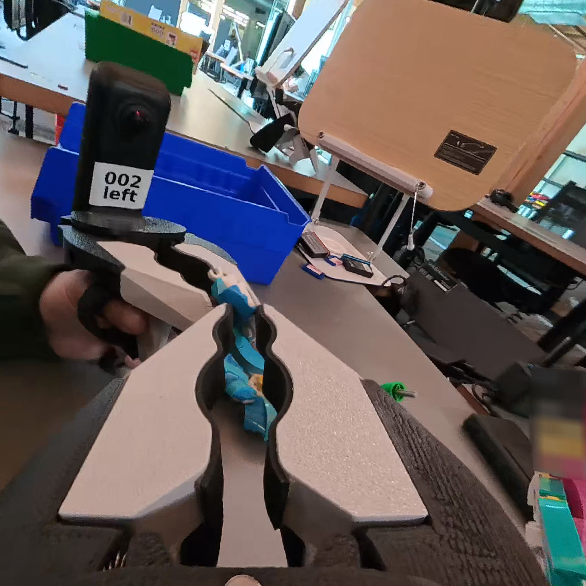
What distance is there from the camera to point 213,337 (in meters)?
0.109

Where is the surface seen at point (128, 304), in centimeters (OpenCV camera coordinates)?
(-8.5, 0.7, 18.2)

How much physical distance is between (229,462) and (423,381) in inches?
11.57

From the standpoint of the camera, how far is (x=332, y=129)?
2.237 feet

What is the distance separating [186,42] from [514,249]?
5.138ft

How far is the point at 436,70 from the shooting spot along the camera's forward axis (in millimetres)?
626

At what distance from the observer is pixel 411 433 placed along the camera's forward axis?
0.081 m

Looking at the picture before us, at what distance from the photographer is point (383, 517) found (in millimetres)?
62

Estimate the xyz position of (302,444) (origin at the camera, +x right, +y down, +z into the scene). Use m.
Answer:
(0.002, 0.032, 0.075)

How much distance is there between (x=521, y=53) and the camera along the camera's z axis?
58.7cm

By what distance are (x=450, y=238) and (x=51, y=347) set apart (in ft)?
12.880

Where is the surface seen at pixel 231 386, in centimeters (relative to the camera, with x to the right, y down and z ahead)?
(-4.9, 7.4, 27.5)

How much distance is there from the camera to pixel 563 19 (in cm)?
447.1

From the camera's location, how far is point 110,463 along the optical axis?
0.065 m

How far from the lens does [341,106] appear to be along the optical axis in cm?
67.9

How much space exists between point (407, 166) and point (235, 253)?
0.326m

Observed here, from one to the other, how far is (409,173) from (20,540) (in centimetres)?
65.3
